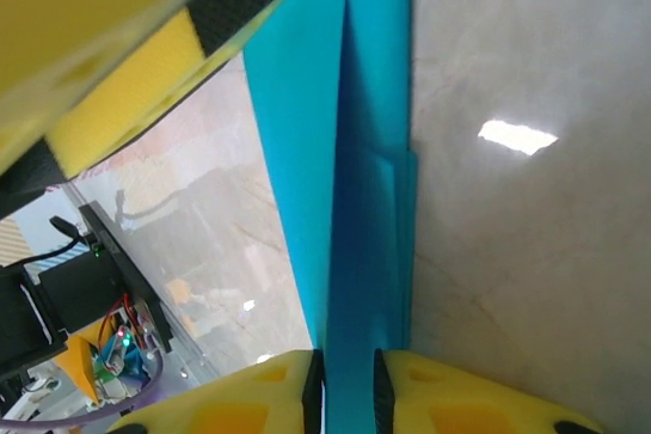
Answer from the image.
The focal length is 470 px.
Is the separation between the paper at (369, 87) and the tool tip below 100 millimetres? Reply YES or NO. YES
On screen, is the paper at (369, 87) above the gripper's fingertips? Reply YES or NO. YES
